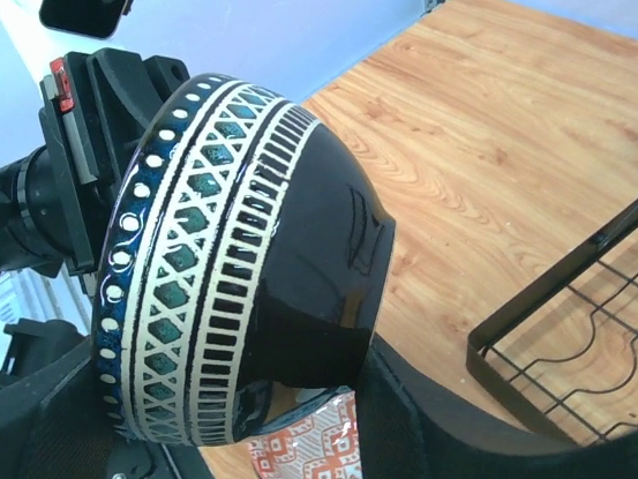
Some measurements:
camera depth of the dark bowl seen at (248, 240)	10.6 centimeters.
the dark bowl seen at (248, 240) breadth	7.0 centimeters.
